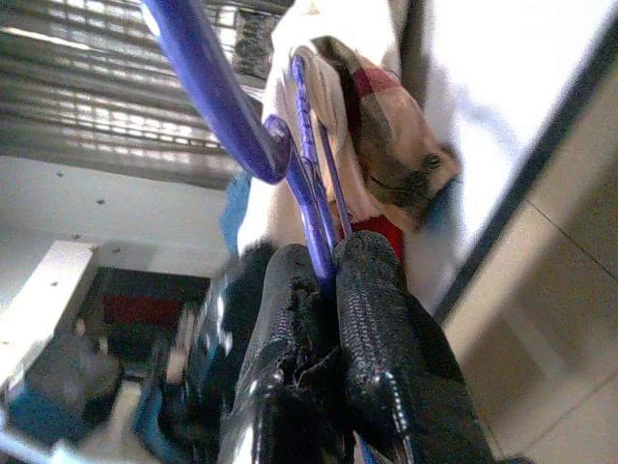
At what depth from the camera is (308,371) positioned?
5.9 centimetres

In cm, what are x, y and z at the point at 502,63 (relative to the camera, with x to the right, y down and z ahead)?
(11.0, -9.4, 22.4)

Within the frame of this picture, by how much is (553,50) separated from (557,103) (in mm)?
32

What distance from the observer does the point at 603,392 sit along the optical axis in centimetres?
76.7

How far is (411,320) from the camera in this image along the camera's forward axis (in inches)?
2.45

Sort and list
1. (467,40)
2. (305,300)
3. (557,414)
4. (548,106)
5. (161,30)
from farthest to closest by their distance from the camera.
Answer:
(557,414)
(467,40)
(548,106)
(305,300)
(161,30)

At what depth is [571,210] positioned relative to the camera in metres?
0.860

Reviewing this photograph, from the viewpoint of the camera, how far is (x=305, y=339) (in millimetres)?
63

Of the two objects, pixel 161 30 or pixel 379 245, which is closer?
pixel 161 30

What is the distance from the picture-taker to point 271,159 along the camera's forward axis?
59 mm

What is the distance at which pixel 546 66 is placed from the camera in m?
0.197

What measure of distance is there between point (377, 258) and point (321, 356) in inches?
0.88

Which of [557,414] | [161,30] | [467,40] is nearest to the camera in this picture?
[161,30]

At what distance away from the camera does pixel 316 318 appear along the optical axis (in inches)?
2.66

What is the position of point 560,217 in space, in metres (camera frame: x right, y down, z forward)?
(0.561, -0.024, 0.876)

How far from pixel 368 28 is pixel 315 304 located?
0.312 m

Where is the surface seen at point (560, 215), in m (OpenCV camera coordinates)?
(0.562, -0.028, 0.877)

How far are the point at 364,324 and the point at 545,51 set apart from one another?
0.678 ft

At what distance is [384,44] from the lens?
1.026ft

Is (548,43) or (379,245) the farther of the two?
(548,43)

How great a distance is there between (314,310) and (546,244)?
3.220 feet

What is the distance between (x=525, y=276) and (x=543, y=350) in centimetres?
16.3

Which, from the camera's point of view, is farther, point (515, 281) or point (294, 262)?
point (515, 281)
